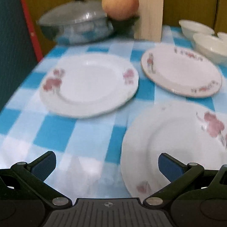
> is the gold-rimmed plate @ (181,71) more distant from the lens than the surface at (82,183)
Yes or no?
Yes
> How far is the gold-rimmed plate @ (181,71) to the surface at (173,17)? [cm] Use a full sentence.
Taking depth into account, the gold-rimmed plate @ (181,71) and the surface at (173,17) are 29.8 cm apart.
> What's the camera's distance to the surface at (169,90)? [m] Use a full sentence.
The surface at (169,90) is at a depth of 0.249 m.
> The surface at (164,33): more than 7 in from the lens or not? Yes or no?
Yes
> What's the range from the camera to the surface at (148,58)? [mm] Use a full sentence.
The surface at (148,58) has a depth from the camera of 309 mm.
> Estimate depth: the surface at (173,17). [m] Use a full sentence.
The distance from the camera to the surface at (173,17) is 0.452 m.
